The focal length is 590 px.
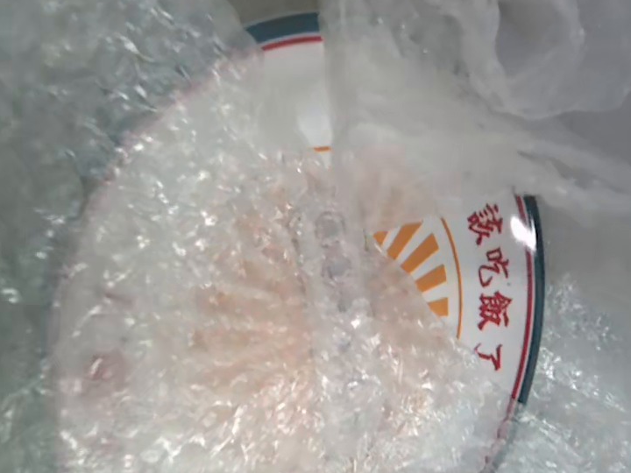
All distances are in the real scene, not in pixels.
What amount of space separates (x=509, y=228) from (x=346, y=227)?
81 millimetres

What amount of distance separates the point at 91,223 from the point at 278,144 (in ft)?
0.192

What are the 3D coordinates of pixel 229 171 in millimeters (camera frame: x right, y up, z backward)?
(-25, 18, -175)

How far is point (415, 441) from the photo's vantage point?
0.219 m

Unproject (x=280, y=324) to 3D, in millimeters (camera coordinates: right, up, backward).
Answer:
(-10, -26, -186)

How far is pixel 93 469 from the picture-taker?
0.525ft

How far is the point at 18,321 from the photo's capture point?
0.485 ft

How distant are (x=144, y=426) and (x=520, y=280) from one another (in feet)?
0.512

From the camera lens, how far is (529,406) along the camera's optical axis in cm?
25.0

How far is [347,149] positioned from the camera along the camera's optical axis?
193 mm

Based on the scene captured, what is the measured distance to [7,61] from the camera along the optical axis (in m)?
0.143

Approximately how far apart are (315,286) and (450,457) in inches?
3.64

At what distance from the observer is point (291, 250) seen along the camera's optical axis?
0.610 ft

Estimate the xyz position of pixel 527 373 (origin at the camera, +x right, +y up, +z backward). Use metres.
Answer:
(0.090, -0.054, -0.246)

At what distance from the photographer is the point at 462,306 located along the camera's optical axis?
22.6cm

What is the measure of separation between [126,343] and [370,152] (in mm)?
95

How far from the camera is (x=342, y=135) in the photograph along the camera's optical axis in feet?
0.629
